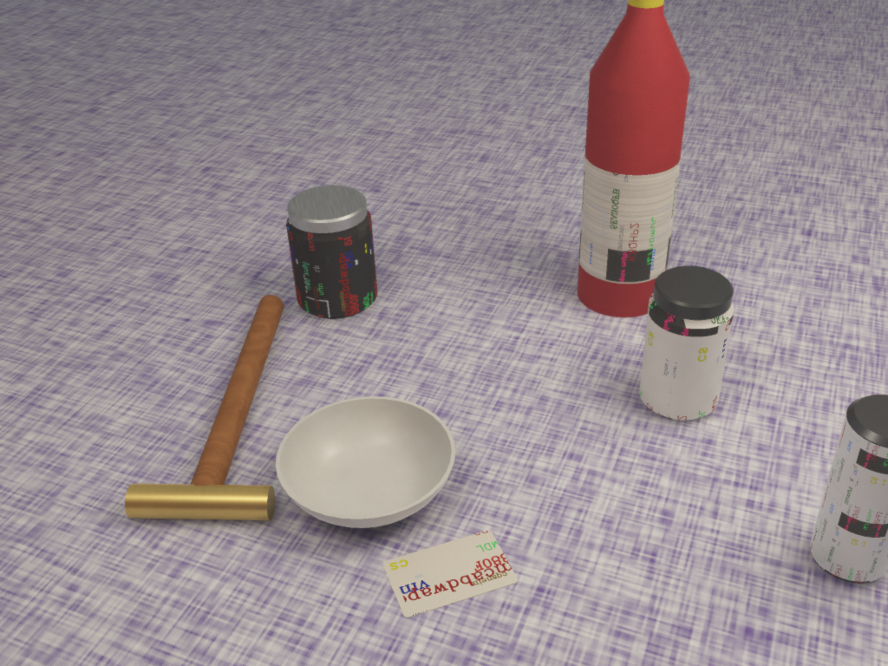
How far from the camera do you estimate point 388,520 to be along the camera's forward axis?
696 millimetres

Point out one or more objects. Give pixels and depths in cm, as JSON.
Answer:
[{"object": "can", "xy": [856, 498], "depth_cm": 62.9}, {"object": "card", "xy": [448, 573], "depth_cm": 69.1}]

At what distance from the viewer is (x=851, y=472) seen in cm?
62.4

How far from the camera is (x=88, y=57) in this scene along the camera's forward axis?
1.636 m

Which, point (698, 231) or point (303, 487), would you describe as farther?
point (698, 231)

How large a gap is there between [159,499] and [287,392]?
0.574 feet

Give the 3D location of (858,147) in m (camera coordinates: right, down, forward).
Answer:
(0.542, -0.242, 1.248)

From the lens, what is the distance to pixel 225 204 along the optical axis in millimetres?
1176

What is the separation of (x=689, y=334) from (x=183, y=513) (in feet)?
1.375

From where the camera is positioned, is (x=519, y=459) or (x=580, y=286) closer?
(x=519, y=459)

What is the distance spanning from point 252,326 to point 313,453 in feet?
0.620

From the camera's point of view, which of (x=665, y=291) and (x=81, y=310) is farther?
(x=81, y=310)

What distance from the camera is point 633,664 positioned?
625 millimetres

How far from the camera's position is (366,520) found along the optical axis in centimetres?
68.9

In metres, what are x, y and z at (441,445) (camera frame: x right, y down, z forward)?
(-0.002, 0.090, 0.765)

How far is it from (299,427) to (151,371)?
0.684ft

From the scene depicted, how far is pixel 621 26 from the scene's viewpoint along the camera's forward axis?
0.822 meters

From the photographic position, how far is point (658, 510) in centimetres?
73.6
